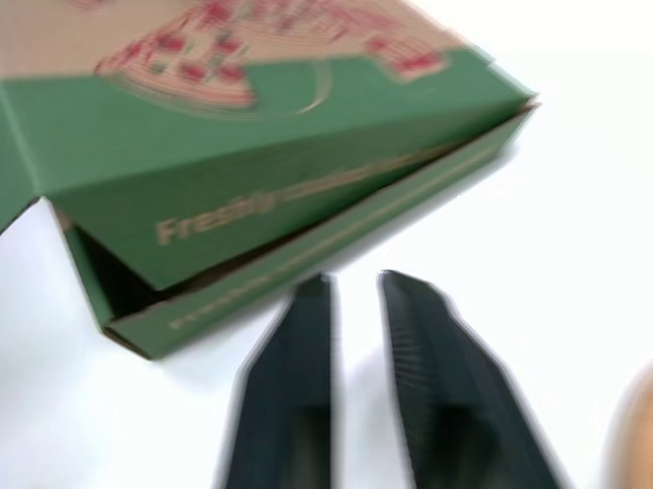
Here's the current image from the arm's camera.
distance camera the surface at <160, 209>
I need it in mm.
Around 98 millimetres.

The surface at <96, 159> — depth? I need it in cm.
8.5 centimetres or so.

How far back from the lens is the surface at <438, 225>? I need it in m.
I'd estimate 0.201 metres.

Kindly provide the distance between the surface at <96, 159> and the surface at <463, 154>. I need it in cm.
I get 15.5 centimetres.

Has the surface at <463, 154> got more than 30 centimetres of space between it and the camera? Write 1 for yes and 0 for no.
0

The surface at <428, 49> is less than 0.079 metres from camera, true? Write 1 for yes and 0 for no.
0

